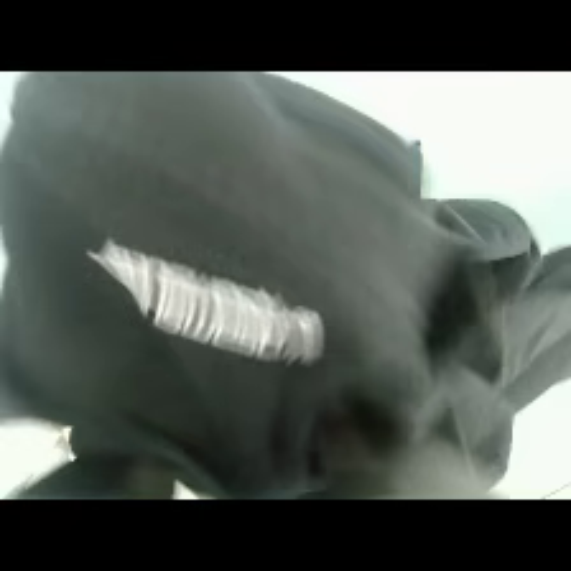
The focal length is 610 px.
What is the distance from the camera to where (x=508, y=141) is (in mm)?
379

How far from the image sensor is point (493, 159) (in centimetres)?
37.4

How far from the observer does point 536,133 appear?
0.398m

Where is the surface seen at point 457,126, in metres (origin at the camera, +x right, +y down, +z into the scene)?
(0.107, -0.095, 0.343)

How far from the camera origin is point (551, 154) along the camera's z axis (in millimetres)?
416

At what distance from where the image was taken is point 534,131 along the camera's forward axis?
1.297ft

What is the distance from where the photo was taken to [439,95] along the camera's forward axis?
1.073 feet

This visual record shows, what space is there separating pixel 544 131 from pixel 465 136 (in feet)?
0.291

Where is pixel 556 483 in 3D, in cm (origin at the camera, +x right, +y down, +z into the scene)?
(27.8, 18.0, 58.5)

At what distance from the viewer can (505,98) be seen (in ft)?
1.201

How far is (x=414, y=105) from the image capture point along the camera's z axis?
0.317m

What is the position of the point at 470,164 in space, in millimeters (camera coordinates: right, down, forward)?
(120, -77, 361)

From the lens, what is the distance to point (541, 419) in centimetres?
52.0

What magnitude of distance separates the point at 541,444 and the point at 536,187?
24.4cm
